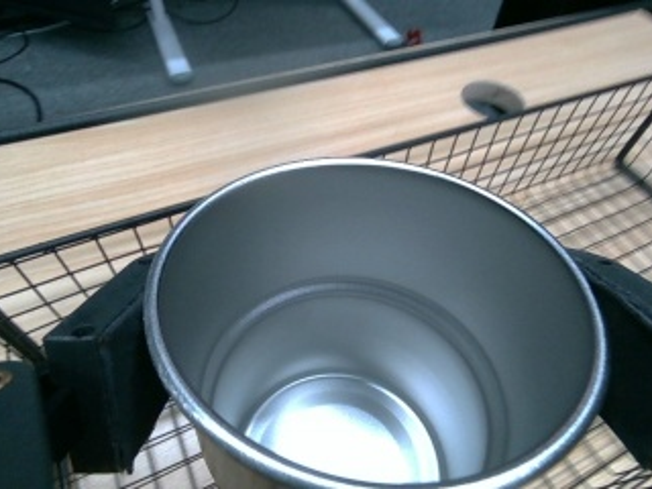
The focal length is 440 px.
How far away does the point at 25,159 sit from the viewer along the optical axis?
10.60 inches

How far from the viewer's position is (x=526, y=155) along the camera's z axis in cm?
30.5

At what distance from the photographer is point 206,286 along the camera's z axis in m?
0.09

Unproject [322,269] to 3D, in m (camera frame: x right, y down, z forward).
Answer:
(-0.001, 0.006, 0.110)

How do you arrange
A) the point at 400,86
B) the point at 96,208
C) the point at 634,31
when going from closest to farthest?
the point at 96,208 → the point at 400,86 → the point at 634,31

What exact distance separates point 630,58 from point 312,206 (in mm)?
435

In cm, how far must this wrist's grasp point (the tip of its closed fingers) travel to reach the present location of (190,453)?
12.0

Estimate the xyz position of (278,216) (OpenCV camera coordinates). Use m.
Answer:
(-0.010, -0.006, 0.096)

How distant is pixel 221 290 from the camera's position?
91 millimetres

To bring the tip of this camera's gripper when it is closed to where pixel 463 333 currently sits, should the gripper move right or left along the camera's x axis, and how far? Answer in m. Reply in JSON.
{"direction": "right", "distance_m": 0.022}

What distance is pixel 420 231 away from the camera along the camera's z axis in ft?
0.33

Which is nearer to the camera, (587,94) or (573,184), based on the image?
(587,94)

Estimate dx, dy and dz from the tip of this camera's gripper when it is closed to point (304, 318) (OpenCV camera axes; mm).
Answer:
(-15, 12, 2)

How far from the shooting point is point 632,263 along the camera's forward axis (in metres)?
0.25

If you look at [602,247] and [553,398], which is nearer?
[553,398]

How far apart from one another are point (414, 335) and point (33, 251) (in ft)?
0.41

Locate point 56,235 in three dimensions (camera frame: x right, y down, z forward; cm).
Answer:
(-14.7, -0.5, 23.8)

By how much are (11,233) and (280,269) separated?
8.22 inches

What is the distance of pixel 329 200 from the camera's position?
0.10 m

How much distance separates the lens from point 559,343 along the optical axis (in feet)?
0.25

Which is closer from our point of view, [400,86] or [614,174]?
[614,174]

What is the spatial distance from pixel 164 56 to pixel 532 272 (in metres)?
1.53

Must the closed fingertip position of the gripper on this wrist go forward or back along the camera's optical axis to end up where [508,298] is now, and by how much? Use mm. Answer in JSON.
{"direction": "back", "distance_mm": 24}

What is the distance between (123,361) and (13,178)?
0.827ft

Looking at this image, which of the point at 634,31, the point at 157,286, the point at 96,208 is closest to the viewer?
the point at 157,286

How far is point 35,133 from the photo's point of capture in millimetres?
118

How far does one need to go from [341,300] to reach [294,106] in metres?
0.23
